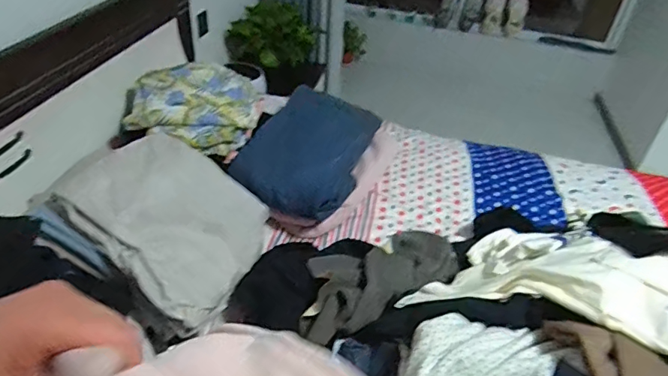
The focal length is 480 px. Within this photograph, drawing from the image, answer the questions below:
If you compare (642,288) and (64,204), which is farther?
(64,204)

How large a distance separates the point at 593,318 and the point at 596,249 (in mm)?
185

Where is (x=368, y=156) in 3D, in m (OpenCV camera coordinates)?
(0.106, -0.098, 1.504)

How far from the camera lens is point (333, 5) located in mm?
2334

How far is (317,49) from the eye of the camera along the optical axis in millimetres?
2456

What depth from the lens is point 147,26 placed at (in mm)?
1423

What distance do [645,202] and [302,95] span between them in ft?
3.509

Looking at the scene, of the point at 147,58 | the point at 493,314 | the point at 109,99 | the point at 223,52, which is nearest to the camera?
the point at 493,314

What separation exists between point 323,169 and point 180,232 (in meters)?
0.412

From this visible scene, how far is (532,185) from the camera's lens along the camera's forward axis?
145.5cm

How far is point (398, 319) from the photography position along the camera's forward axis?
931 millimetres

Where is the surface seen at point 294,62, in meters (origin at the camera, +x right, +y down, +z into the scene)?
(-0.183, -0.583, 2.256)

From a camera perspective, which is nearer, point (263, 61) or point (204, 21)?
point (204, 21)

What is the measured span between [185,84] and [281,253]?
21.39 inches

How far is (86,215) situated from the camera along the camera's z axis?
0.910m

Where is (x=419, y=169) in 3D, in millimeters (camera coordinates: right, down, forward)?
(266, -58, 1493)

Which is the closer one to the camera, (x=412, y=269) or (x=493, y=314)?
(x=493, y=314)

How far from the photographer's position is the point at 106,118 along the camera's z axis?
4.311 ft

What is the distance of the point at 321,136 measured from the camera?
4.264ft

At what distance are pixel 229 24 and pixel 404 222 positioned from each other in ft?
4.184

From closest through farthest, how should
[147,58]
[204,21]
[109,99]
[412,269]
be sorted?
[412,269], [109,99], [147,58], [204,21]

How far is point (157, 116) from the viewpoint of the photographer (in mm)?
1223

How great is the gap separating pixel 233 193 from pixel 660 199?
51.61 inches
